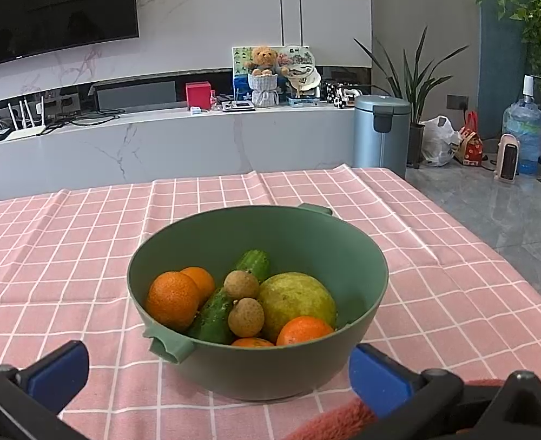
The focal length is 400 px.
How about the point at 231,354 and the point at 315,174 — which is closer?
the point at 231,354

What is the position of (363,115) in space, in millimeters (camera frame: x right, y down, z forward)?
(390, -433, 1613)

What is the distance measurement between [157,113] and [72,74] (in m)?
0.497

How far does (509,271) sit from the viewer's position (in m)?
0.429

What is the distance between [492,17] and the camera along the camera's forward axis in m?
1.976

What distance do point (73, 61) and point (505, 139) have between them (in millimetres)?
2241

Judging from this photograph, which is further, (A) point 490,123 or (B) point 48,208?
(A) point 490,123

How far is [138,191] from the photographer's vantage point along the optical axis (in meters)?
0.644

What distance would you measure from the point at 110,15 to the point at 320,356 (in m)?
1.855

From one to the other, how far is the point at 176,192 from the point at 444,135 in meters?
1.811

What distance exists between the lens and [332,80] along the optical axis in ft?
6.691

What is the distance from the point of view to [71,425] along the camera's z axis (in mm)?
240

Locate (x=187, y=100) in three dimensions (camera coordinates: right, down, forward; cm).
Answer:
(-38.5, -58.0, 186.9)

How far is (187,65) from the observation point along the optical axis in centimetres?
186.6

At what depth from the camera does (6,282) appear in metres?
0.399

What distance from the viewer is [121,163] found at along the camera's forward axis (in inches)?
68.84

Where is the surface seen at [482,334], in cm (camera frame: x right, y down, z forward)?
(20.1, 10.2, 33.2)

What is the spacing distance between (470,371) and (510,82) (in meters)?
2.573

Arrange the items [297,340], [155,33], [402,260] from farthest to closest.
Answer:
1. [155,33]
2. [402,260]
3. [297,340]

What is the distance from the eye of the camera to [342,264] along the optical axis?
35.3cm

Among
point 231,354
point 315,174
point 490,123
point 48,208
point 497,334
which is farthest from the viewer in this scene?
point 490,123

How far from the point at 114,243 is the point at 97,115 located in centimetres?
161.1

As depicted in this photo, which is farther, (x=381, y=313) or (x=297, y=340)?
(x=381, y=313)
